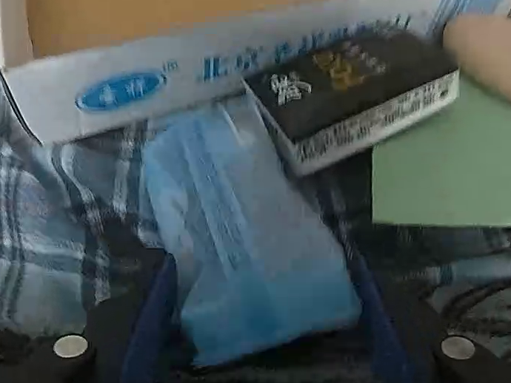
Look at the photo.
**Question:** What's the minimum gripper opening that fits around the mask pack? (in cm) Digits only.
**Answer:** 3.9

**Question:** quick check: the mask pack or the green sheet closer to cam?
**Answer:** mask pack

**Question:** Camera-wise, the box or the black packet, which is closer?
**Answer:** black packet

